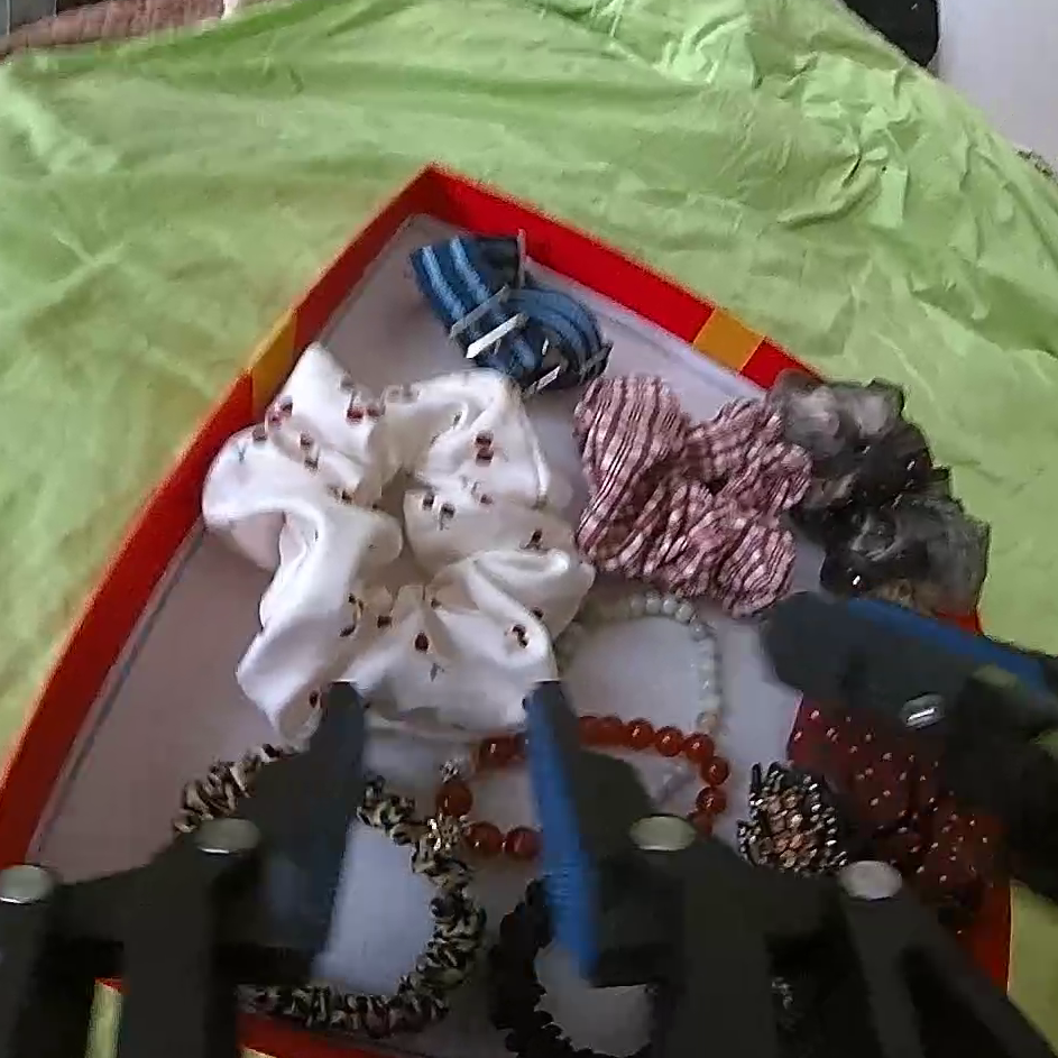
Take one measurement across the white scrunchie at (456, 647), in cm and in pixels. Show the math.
Real span ≈ 7.6 cm
Opposite edges: (234, 544), (571, 532)
Span in the image = √((571 − 234)² + (544 − 532)²) = 337 px
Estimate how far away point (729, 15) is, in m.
0.414
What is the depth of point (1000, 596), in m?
0.269
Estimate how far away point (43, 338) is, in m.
0.167
